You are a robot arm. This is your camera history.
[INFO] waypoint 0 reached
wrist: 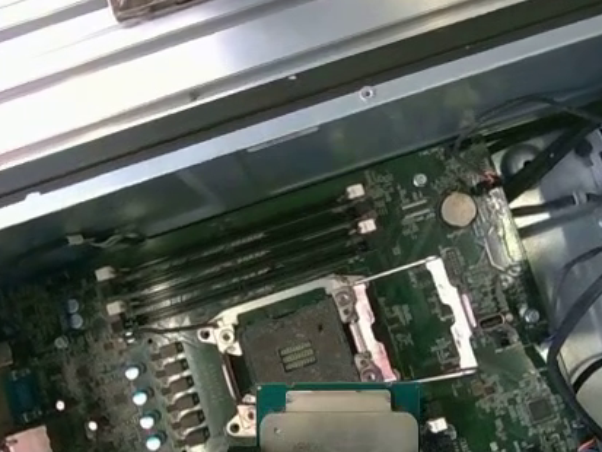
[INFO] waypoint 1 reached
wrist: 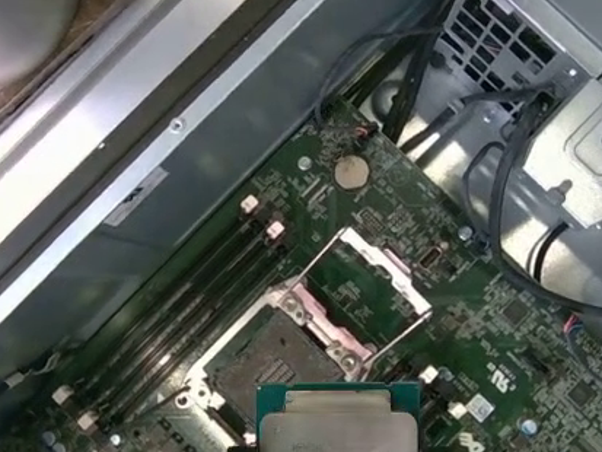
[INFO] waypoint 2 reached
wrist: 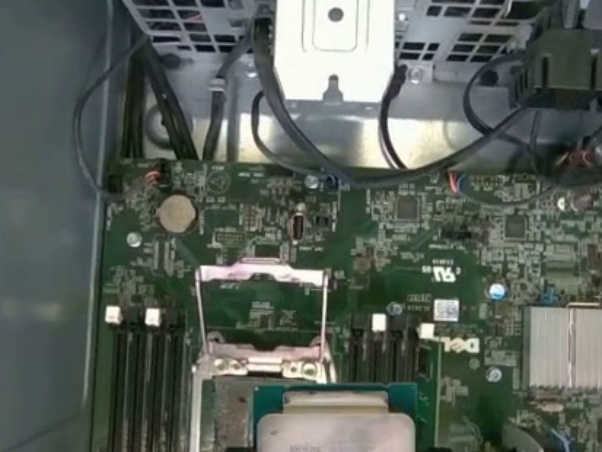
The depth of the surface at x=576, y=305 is 29.7 centimetres.
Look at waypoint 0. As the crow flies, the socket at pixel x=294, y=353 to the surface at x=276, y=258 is 5.5 centimetres.
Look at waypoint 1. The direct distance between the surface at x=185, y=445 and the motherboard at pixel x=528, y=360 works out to 20.0 centimetres.
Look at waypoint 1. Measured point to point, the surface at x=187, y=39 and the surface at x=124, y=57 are 4.2 centimetres apart.
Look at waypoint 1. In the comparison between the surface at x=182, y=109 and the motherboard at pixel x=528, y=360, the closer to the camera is the surface at x=182, y=109.
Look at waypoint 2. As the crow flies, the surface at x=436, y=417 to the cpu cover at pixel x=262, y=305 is 10.9 centimetres.
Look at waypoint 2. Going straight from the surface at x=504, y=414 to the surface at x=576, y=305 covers 6.8 centimetres.
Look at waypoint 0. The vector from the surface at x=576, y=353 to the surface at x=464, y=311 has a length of 7.6 centimetres.
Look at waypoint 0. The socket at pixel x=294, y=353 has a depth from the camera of 32.6 centimetres.
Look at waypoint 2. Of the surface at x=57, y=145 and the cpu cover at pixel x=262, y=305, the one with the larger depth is the cpu cover at pixel x=262, y=305.
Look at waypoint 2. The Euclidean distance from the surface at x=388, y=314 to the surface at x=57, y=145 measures 18.0 centimetres.
